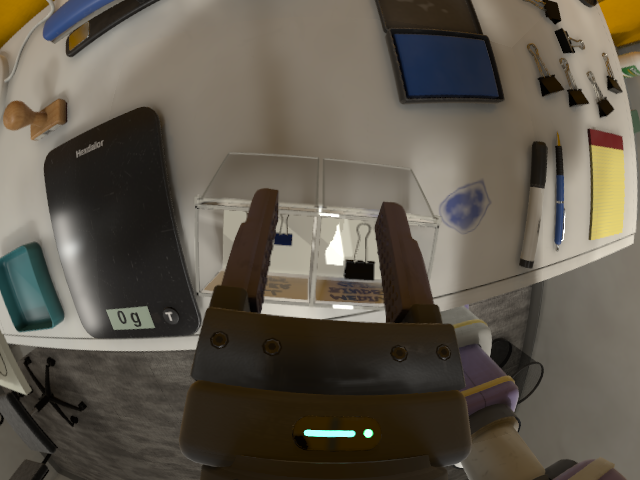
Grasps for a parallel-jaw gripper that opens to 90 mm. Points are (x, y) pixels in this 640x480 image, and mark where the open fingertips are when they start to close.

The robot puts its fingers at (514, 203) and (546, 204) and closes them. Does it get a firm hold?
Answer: Yes

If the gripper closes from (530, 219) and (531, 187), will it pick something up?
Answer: No

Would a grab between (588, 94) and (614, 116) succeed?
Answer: Yes

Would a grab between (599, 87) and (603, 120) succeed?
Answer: No

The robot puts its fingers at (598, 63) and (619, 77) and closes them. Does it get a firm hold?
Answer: No

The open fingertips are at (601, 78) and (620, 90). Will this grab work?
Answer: Yes

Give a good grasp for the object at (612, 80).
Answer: [[604, 77], [618, 95]]

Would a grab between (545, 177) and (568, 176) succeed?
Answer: Yes

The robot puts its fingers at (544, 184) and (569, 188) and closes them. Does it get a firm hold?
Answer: Yes

